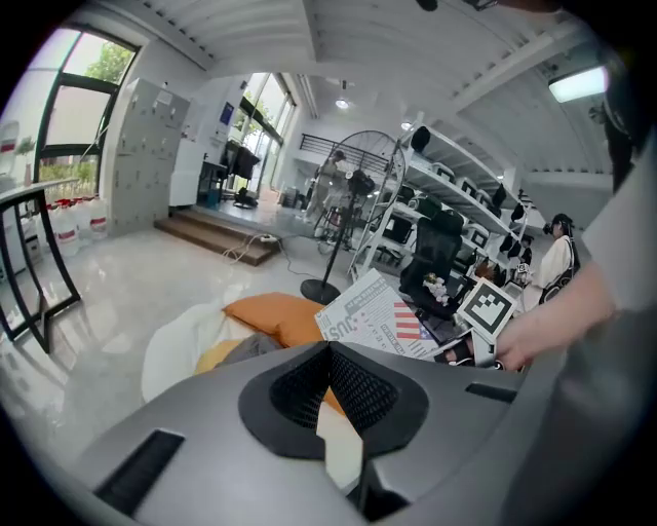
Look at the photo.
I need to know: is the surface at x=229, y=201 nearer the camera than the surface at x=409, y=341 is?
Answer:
No.
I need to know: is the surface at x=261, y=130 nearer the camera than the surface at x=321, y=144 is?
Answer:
Yes.
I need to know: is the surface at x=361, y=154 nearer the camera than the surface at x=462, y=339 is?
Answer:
No.
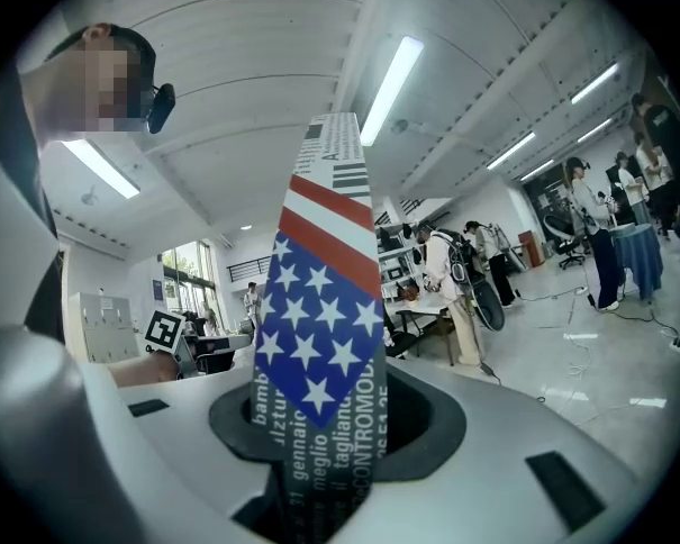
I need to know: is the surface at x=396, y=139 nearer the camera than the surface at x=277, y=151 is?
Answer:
No.
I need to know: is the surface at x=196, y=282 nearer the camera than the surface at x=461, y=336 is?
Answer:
No.
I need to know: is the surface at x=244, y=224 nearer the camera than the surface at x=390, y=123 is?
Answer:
No.
